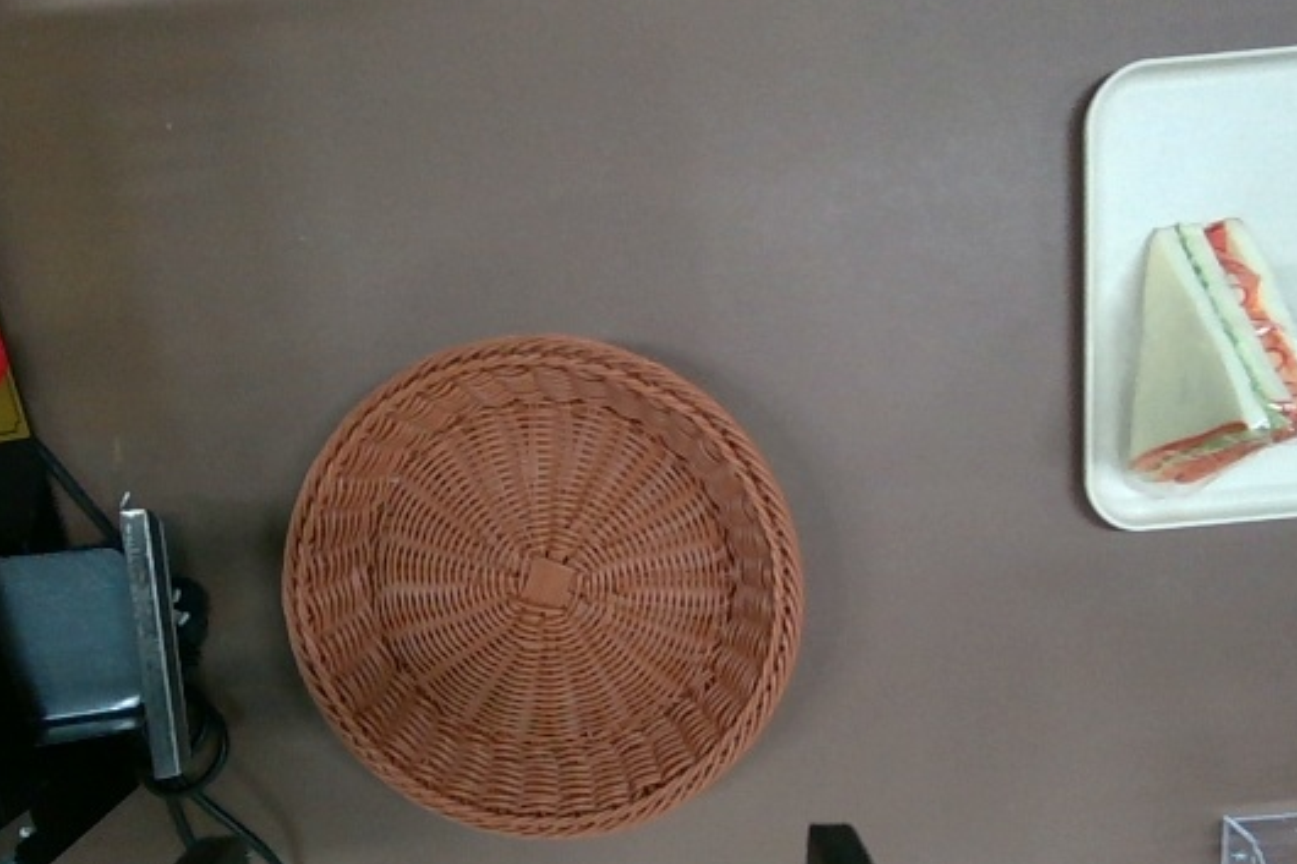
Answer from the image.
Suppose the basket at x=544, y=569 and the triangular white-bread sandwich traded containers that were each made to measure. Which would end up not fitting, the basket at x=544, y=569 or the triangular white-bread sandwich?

The basket.

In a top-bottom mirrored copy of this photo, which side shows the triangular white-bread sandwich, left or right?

Right.

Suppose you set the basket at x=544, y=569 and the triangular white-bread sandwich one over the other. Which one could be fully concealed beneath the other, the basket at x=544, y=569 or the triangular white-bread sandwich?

The triangular white-bread sandwich.

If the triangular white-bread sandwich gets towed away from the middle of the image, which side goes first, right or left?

Right.

